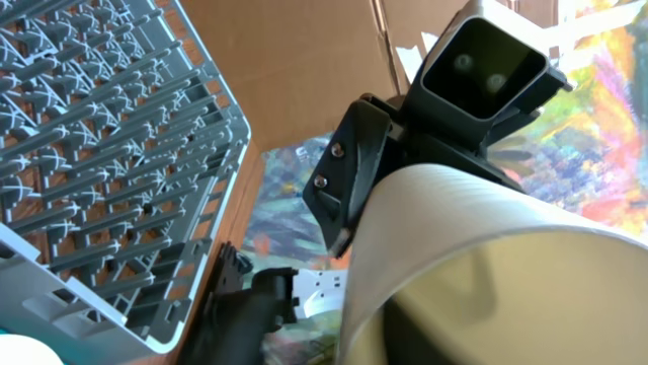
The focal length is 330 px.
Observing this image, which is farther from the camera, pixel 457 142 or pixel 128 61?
pixel 128 61

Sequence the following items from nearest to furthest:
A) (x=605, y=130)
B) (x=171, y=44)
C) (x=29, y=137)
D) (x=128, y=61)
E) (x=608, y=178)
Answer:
(x=29, y=137)
(x=128, y=61)
(x=171, y=44)
(x=605, y=130)
(x=608, y=178)

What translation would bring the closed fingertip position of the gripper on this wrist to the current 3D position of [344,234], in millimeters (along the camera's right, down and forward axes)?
(9, -14, 34)

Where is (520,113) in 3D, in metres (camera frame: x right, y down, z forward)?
(0.097, -0.035, 0.161)

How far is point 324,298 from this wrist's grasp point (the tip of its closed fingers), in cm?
40.3

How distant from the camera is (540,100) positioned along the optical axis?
153 millimetres

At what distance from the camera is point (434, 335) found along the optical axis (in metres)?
0.07

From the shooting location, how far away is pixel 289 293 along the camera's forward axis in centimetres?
48.0

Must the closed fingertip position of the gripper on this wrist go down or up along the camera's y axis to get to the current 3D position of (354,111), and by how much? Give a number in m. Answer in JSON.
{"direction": "up", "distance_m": 0.069}

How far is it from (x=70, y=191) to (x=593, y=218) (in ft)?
4.71

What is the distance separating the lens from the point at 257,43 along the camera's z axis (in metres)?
0.81

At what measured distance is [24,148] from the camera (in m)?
0.31

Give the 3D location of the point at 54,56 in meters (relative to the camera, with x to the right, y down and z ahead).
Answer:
(-0.325, -0.152, 0.391)

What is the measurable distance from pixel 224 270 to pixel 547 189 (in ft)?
3.36

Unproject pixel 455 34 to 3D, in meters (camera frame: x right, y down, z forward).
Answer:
(0.058, -0.066, 0.146)

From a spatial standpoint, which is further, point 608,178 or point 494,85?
point 608,178

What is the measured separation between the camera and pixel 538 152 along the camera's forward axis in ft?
3.23

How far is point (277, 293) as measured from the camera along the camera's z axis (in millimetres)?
473

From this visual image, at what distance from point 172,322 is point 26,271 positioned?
0.511 feet

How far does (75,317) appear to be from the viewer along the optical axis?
28.3 cm

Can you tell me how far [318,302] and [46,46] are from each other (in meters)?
0.47

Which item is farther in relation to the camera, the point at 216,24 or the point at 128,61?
the point at 216,24

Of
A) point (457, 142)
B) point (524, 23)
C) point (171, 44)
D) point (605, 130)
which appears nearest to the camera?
point (524, 23)

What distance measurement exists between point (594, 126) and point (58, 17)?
1227 millimetres

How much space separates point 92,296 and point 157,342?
0.279 feet

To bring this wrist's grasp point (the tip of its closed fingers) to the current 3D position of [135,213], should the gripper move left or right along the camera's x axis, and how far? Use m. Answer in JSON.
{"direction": "left", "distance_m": 0.207}

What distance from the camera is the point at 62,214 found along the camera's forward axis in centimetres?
29.2
